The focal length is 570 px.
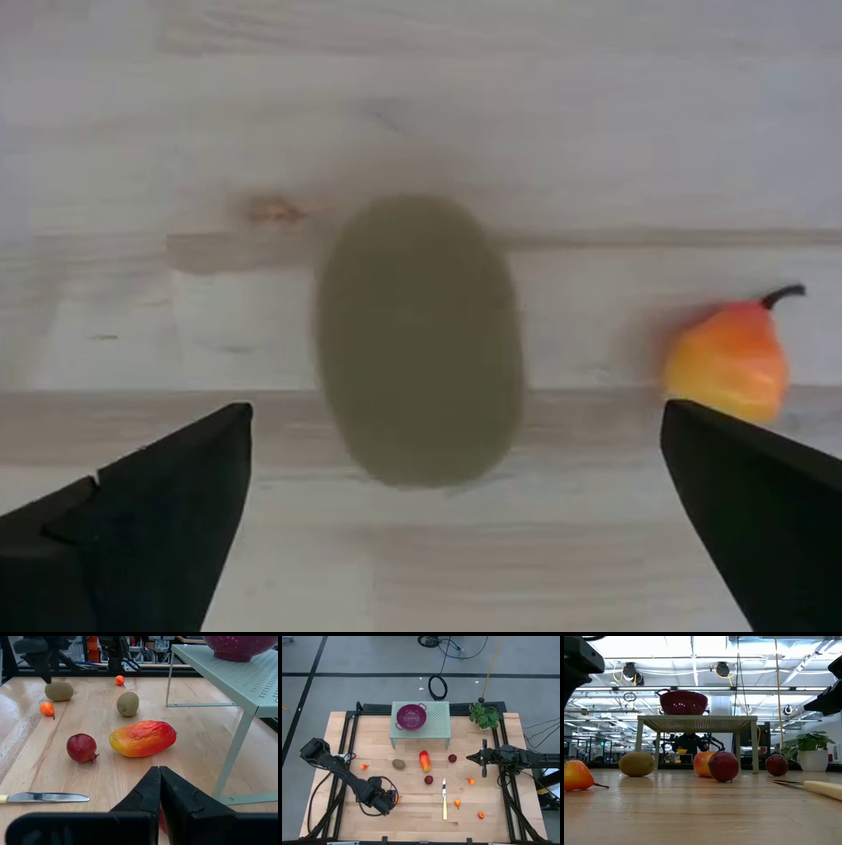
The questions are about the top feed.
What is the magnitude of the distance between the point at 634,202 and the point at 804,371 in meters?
0.075

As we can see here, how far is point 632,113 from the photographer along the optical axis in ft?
0.502

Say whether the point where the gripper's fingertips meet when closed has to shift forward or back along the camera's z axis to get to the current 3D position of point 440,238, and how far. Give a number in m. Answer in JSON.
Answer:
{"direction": "forward", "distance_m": 0.050}

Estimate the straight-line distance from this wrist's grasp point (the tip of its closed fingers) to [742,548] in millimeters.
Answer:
50

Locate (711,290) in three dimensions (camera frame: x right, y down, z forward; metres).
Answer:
(0.084, -0.007, 0.166)

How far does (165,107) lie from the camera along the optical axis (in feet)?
0.490

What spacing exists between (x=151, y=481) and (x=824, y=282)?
181 mm

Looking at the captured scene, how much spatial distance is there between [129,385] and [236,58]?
100 millimetres

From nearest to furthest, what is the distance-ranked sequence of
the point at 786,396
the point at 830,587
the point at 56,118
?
the point at 830,587 → the point at 56,118 → the point at 786,396

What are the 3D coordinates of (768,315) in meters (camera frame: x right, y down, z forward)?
(0.098, 0.000, 0.163)

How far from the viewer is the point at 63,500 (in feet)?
0.216

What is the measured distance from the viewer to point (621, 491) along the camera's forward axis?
7.16 inches

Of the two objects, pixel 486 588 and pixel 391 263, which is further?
pixel 486 588

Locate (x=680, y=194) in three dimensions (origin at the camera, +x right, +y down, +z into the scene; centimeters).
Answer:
(7.2, -3.4, 15.9)

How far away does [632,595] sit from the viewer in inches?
7.57

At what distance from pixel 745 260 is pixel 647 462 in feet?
0.220

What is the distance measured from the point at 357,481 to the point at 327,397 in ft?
0.099

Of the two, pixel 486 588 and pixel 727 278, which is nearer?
pixel 727 278

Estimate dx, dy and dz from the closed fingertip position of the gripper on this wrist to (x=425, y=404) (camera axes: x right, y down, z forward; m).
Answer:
(-0.005, 0.006, 0.062)

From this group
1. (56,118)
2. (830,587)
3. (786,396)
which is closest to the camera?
(830,587)

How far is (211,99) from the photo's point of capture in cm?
14.9

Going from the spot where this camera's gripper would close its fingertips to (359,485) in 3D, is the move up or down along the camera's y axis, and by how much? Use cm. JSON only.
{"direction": "down", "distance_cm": 3.3}

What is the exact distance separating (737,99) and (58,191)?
0.186 meters

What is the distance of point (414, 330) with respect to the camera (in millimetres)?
165

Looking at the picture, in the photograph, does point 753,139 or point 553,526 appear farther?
point 553,526

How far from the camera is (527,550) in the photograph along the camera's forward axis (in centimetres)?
18.7

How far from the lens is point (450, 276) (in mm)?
162
